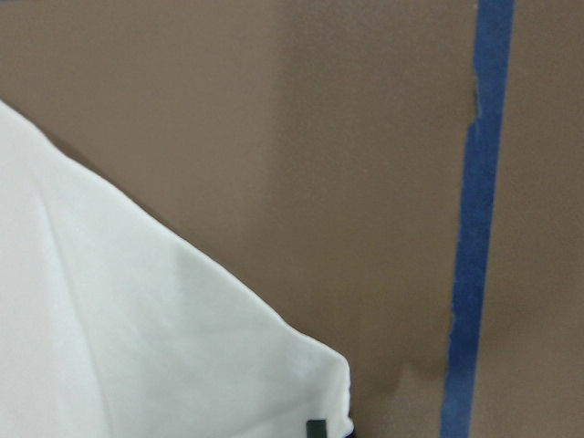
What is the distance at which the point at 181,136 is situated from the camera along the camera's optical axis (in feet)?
0.473

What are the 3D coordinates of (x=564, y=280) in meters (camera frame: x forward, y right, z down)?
(0.135, 0.087, 0.020)

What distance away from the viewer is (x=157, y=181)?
0.149 m

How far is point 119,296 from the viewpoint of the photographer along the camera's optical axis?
0.156 m

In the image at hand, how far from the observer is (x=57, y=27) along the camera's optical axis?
0.143 metres

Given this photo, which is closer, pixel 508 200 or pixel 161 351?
pixel 508 200

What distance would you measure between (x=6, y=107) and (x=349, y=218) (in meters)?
0.126

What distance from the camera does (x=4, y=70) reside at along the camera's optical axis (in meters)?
0.149

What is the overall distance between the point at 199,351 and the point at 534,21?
0.502ft

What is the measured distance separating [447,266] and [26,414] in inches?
6.94

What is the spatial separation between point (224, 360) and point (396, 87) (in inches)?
4.40

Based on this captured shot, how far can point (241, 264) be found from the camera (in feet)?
0.493

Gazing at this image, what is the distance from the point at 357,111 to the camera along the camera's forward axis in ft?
0.440

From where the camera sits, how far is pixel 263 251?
14.8 cm

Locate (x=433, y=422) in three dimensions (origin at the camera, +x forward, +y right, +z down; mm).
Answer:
(151, 50, 74)

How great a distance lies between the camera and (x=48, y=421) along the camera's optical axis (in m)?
0.171

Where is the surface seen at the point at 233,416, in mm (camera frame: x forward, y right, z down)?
(158, -22, 75)

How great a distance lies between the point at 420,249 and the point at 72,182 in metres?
0.122

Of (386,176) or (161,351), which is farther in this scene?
(161,351)

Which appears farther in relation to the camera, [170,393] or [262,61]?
[170,393]
